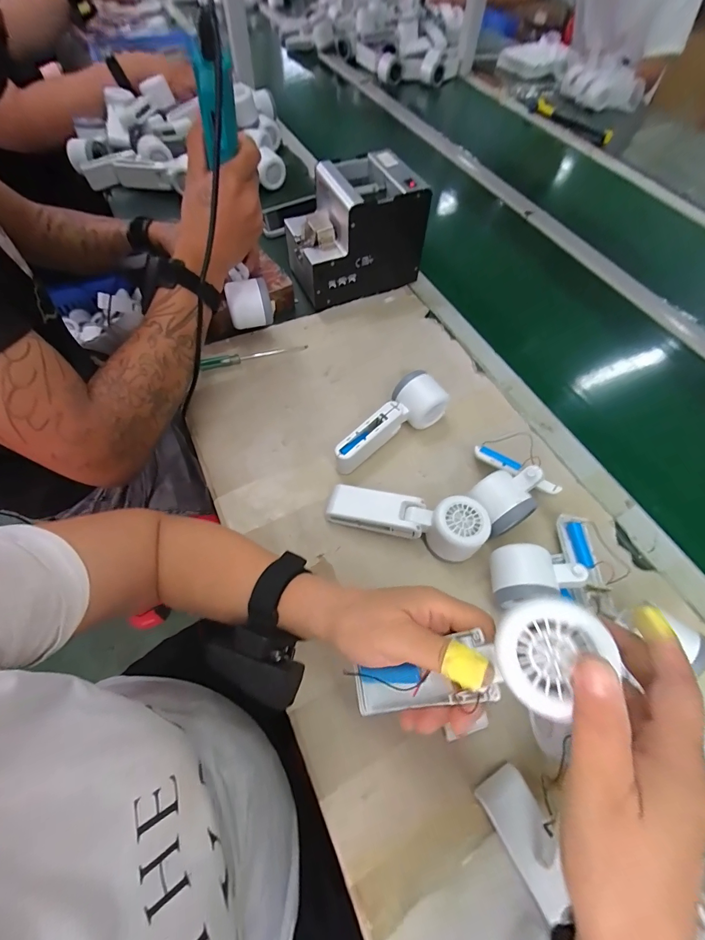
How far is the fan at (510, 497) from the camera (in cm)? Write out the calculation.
Edge pixels: (476, 446), (530, 516)
Real size: about 9.8 cm
Apparent size = sqrt((530 - 476)^2 + (516 - 446)^2) = 88 px
Focal length: about 380 px
Depth = focal length * real size / apparent size = 380 * 9.8 / 88 = 42.3 cm
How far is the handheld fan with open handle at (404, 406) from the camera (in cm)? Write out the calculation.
Edge pixels: (435, 380), (342, 474)
Real size: about 16.2 cm
Apparent size = sqrt((435 - 342)^2 + (474 - 380)^2) = 132 px
Depth = focal length * real size / apparent size = 380 * 16.2 / 132 = 46.6 cm
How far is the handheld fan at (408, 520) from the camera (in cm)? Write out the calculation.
Edge pixels: (325, 515), (490, 532)
Real size: about 17.9 cm
Apparent size = sqrt((490 - 325)^2 + (532 - 515)^2) = 166 px
Depth = focal length * real size / apparent size = 380 * 17.9 / 166 = 41.0 cm
